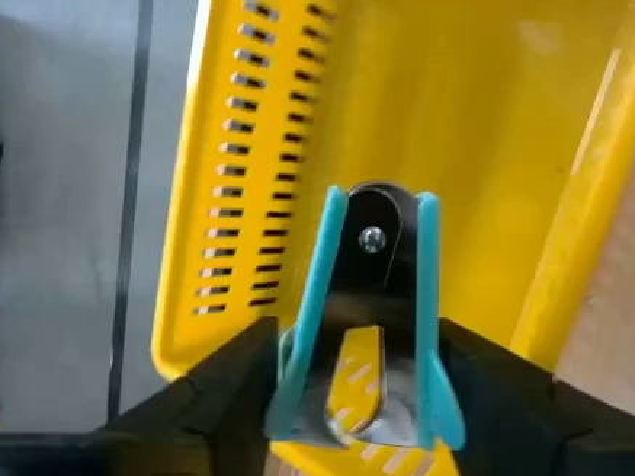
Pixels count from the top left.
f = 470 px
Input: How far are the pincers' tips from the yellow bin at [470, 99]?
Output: I estimate 8.5 cm.
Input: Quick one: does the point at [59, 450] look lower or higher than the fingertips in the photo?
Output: The point at [59, 450] is lower in the photo.
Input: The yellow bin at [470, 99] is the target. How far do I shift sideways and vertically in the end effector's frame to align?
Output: It's 3.6 cm right and 5.5 cm up in the gripper's frame.
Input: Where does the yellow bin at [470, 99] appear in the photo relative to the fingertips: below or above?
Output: In the photo, the yellow bin at [470, 99] is above the fingertips.
